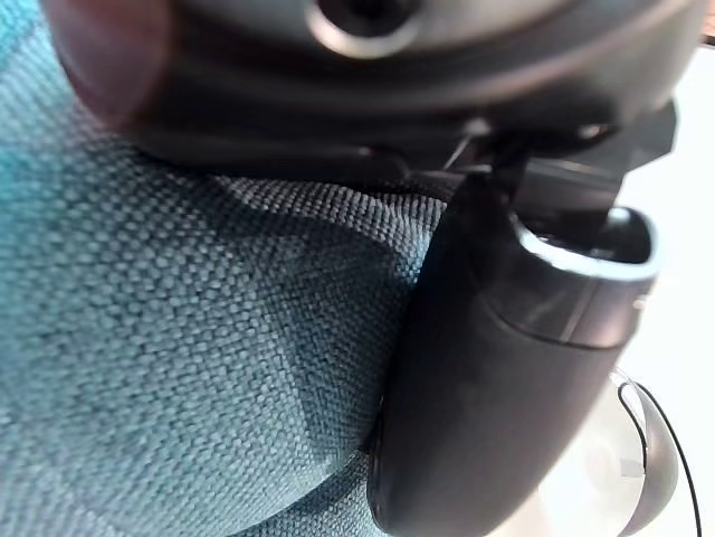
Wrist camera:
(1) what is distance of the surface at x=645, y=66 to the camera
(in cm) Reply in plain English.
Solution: 4.4 cm or so.
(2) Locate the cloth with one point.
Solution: x=168, y=370
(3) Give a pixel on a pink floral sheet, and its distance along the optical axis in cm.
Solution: I don't see the pink floral sheet anywhere in the frame.
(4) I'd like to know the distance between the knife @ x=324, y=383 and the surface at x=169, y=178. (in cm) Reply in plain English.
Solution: This image doesn't seem to have a knife in it.
